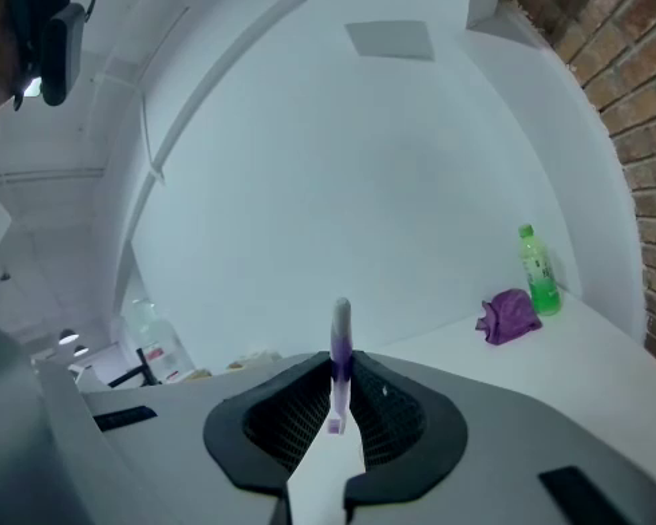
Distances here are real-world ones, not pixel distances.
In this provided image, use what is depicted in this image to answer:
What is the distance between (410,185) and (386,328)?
42.5 cm

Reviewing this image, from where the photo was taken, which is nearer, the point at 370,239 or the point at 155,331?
the point at 370,239

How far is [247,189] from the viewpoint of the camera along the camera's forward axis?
708 mm

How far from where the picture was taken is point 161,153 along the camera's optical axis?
0.891 meters

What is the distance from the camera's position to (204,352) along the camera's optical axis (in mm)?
1136

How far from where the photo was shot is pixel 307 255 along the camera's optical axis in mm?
654

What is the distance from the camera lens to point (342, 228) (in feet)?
1.924

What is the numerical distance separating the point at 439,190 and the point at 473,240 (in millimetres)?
154

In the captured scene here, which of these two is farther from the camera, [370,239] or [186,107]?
[186,107]

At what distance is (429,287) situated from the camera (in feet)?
1.690

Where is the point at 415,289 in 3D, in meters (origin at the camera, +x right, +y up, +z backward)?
(0.245, -0.078, -0.533)

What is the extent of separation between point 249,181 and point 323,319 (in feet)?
1.872

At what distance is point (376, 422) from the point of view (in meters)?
0.078

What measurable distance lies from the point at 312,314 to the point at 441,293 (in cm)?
42.2

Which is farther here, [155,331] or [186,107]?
[155,331]

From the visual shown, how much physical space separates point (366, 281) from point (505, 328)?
0.379m

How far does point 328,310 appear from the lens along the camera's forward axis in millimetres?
664

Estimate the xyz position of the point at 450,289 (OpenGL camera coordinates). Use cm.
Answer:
(33.1, -7.7, -49.1)

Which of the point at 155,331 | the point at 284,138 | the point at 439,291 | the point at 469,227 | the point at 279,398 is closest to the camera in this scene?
the point at 279,398

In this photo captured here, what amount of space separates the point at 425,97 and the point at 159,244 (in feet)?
5.174

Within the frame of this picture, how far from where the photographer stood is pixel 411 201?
0.488 metres

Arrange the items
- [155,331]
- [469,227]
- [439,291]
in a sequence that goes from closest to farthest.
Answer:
[469,227]
[439,291]
[155,331]

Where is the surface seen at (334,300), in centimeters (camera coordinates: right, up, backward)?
(1.9, -12.4, -64.8)
